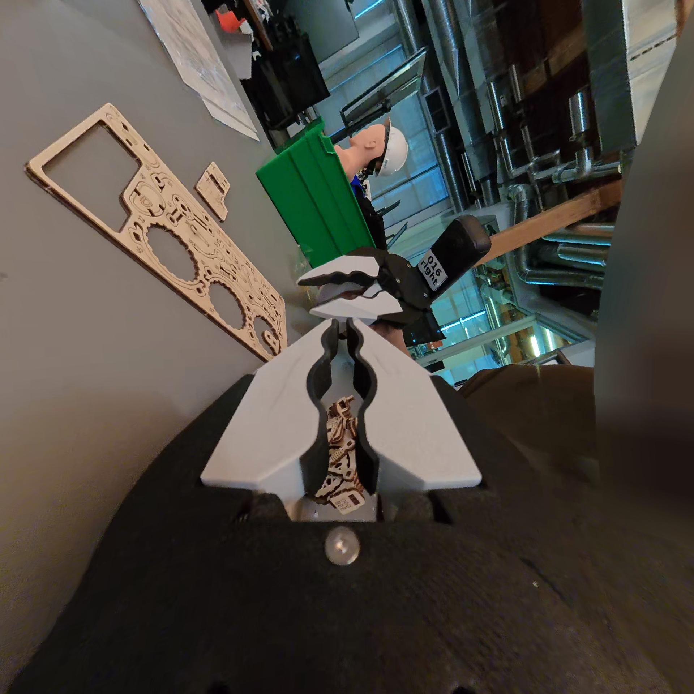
3D dist the point at x=643, y=576 to the point at x=291, y=3	22 feet.
the point at x=505, y=47 depth value	11 feet.
the point at x=525, y=287 vs the point at x=132, y=141 nearer camera	The point at x=132, y=141.
depth at the point at x=536, y=16	10 feet.
the point at x=176, y=370 → the point at x=536, y=16 length	16 feet.
the point at x=291, y=3 distance from lens	14 feet.
larger camera distance the point at x=176, y=370 or the point at x=643, y=576	The point at x=643, y=576.
